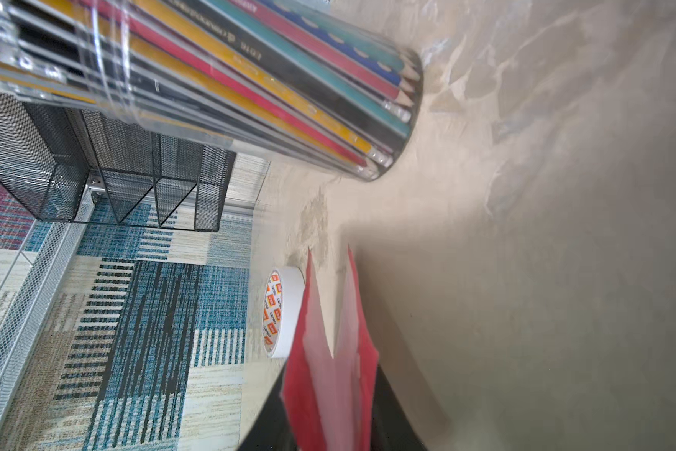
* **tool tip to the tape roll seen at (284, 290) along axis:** 139 mm
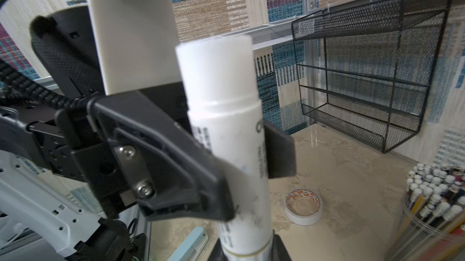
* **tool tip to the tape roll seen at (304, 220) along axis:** 224 mm
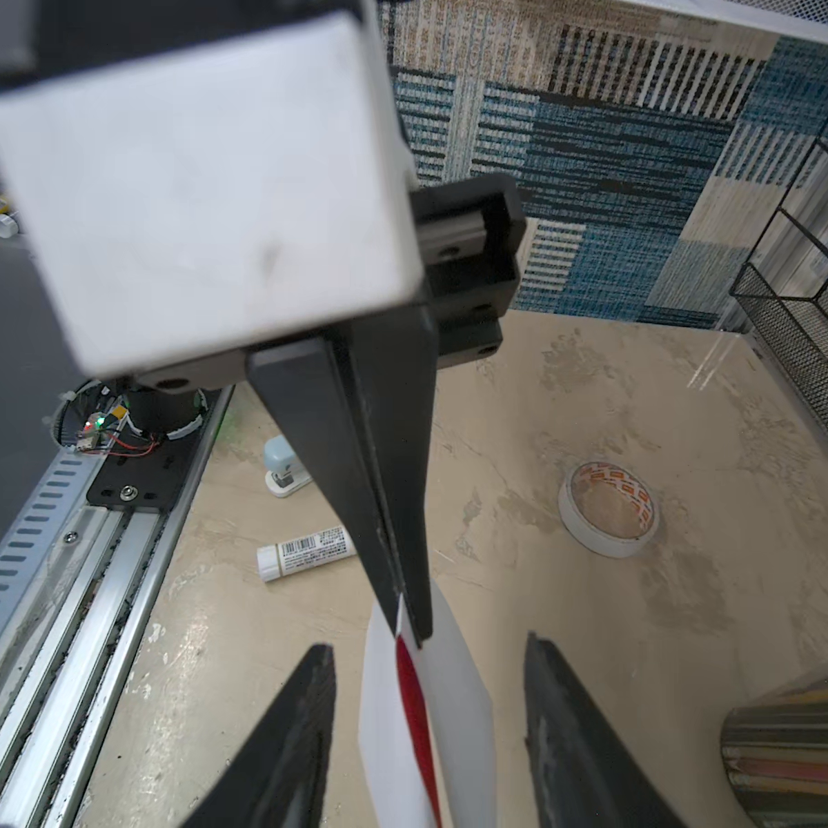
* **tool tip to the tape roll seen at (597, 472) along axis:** 339 mm
